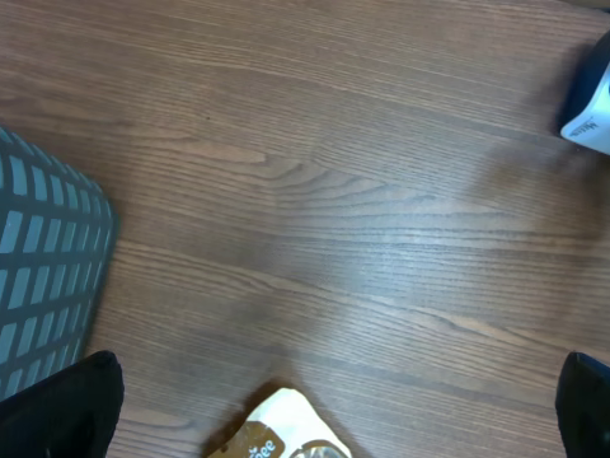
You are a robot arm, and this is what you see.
In this image, how far are the gripper's fingertips from the grey gridded bin seen at (19, 215)? Report lengths in cm. Roughly is fine. Format: JSON
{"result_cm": 24}
